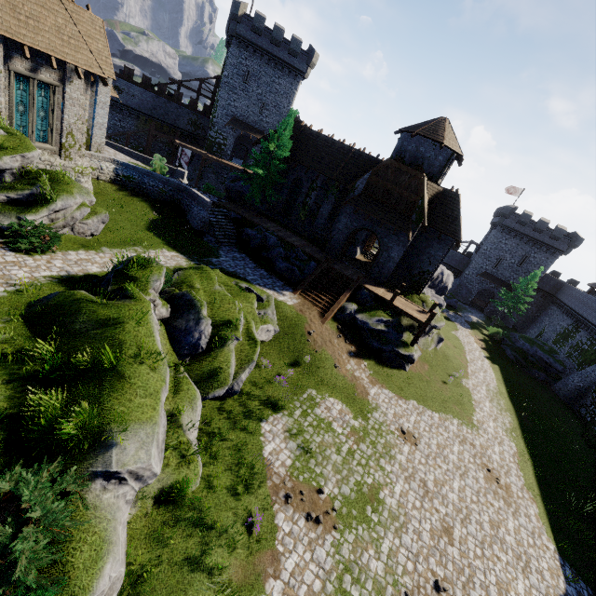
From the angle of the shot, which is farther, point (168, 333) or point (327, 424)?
point (327, 424)

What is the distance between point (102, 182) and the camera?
23344mm

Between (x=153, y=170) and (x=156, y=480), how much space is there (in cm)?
2486

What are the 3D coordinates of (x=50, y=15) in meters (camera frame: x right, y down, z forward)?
(-13.66, -15.62, 16.47)

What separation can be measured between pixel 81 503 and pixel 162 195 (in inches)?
938

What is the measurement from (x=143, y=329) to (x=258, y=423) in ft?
21.8

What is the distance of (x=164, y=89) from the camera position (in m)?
40.2

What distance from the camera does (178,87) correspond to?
40.9m

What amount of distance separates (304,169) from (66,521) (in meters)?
29.6

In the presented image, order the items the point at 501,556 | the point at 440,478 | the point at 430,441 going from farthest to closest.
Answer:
the point at 430,441
the point at 440,478
the point at 501,556

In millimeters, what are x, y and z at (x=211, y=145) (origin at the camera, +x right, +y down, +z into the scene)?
(-12366, -21859, 42781)

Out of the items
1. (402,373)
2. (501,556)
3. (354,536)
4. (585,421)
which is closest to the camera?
(354,536)

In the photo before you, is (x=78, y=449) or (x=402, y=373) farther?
(x=402, y=373)

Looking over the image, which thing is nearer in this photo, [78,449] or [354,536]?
[78,449]

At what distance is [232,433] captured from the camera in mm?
12508

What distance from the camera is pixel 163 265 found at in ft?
45.9

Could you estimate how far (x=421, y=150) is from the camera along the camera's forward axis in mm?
24812

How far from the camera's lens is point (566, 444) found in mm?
23656

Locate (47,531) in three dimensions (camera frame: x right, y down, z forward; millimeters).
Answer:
(-5261, 4908, 6270)

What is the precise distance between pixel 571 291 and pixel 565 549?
44.4m

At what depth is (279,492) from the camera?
1120cm

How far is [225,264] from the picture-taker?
2167cm

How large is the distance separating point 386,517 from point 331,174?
25962 millimetres
